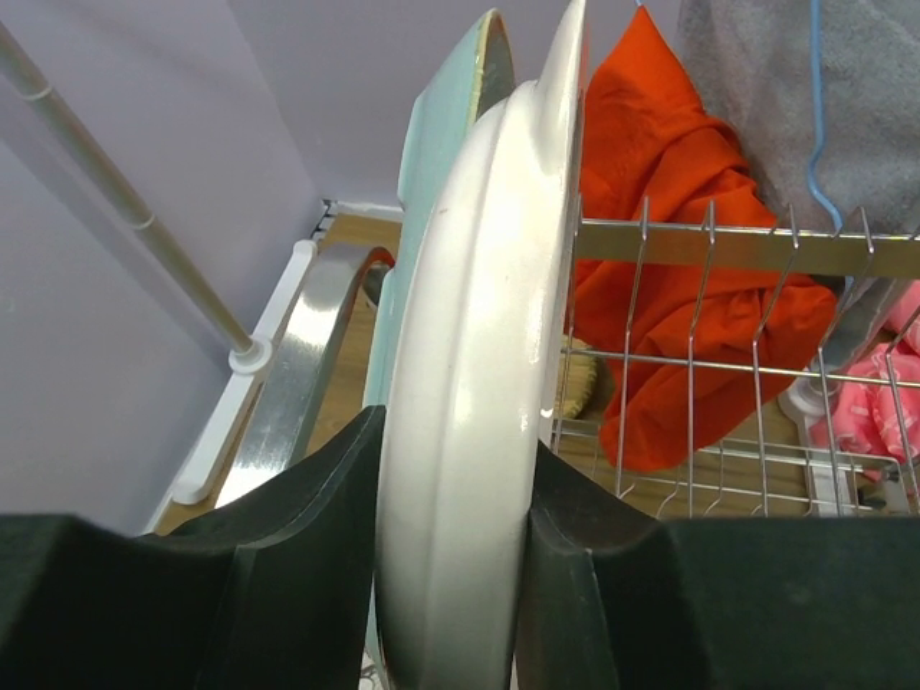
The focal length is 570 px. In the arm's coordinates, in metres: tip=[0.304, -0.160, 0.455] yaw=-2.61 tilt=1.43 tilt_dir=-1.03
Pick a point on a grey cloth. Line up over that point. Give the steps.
Grey cloth: pixel (742, 49)
Where the gripper would land: (439, 422)
Gap right in the picture ~ 0.165 m
Gap up in the picture ~ 0.260 m
Picture right, in the arm's axes = (cos(yaw), sin(yaw)) = (cos(-2.61), sin(-2.61)) = (-0.862, -0.507)
Picture up, in the arm's axes = (-sin(yaw), cos(yaw)) = (0.507, -0.862)
Move = gap right * picture right + gap up * picture up = 0.165 * (-0.862, -0.507) + 0.260 * (0.507, -0.862) = (-0.010, -0.308) m
Target = tip + move = (0.304, -0.160) + (-0.010, -0.308) = (0.294, -0.468) m
Length of the move = sqrt((-0.010)**2 + (-0.308)**2) = 0.308 m
Lined up to begin with (within 0.02 m)? 0.308 >= 0.02, so no
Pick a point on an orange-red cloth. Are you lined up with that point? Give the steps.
Orange-red cloth: pixel (653, 144)
Where the gripper would land: (439, 422)
Gap right in the picture ~ 0.120 m
Gap up in the picture ~ 0.250 m
Picture right, in the arm's axes = (cos(yaw), sin(yaw)) = (cos(-2.61), sin(-2.61)) = (-0.862, -0.507)
Picture up, in the arm's axes = (-sin(yaw), cos(yaw)) = (0.507, -0.862)
Move = gap right * picture right + gap up * picture up = 0.120 * (-0.862, -0.507) + 0.250 * (0.507, -0.862) = (0.023, -0.276) m
Target = tip + move = (0.304, -0.160) + (0.023, -0.276) = (0.327, -0.436) m
Length of the move = sqrt(0.023**2 + (-0.276)**2) = 0.277 m
Lined up (within 0.02 m)? 0.277 >= 0.02, so no
